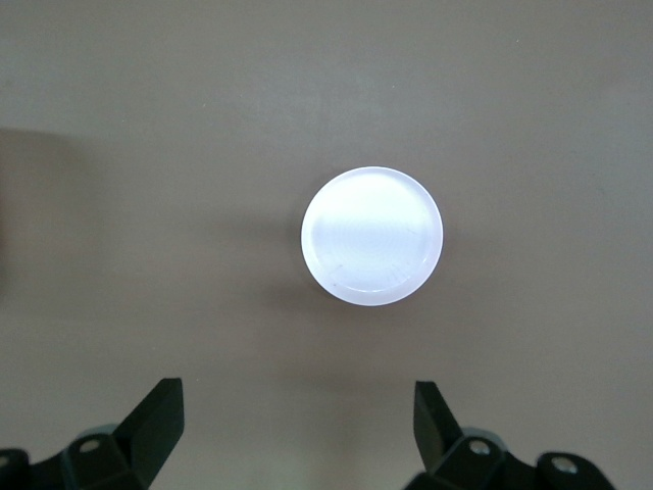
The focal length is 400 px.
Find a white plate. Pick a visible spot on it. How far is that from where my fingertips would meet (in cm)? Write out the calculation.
Where the fingertips would meet: pixel (303, 390), depth ≈ 16.4 cm
White plate: pixel (372, 222), depth ≈ 52.5 cm
Ahead = object depth − fingertip depth = 52.5 − 16.4 = 36.1 cm
Right of the fingertips ≈ 6.9 cm
Down from the fingertips ≈ -9.2 cm
Distance = √(ahead² + right² + down²) = √(36.1² + 6.9² + (-9.2)²) = 37.9 cm
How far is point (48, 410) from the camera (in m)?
0.594
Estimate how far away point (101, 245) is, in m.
0.541
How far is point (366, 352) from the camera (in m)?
0.567
